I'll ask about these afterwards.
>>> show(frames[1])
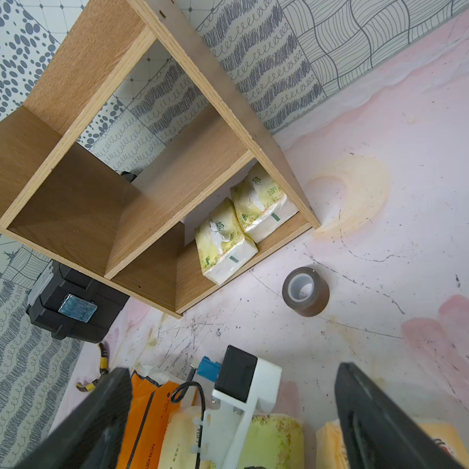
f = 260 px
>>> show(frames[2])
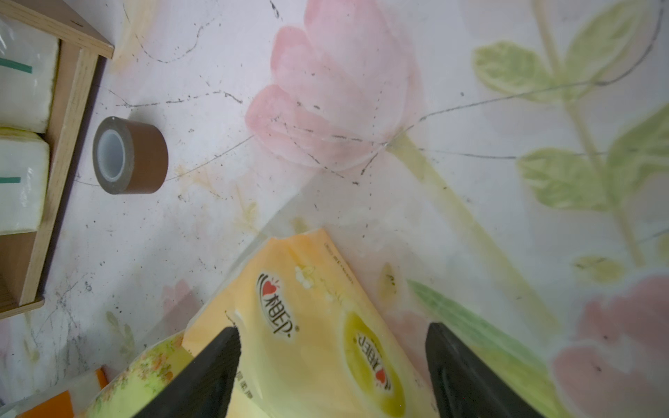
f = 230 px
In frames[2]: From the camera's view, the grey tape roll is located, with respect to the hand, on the left.
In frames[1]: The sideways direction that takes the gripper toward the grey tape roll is right.
